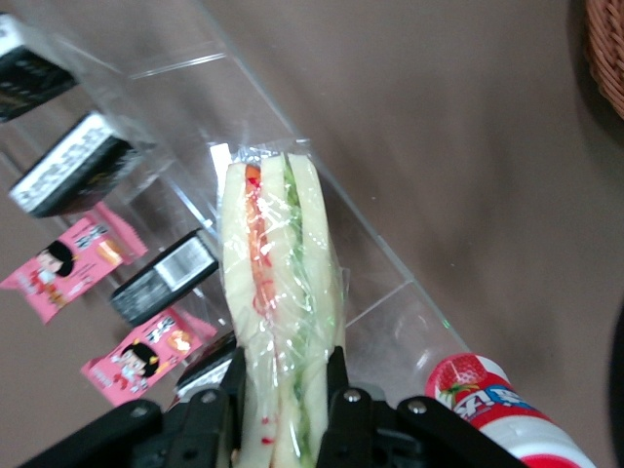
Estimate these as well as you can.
Query: whats closer to the camera the wedge near (278, 322) or the spot at (578, 393)
Result: The wedge near (278, 322)
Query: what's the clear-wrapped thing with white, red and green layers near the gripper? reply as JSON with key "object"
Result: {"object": "sandwich"}
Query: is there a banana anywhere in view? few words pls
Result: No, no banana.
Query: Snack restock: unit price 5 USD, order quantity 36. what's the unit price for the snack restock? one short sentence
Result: The unit price is 5 USD.
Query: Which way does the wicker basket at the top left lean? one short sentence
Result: The wicker item is at the top right, not the top left, and only its edge shows.
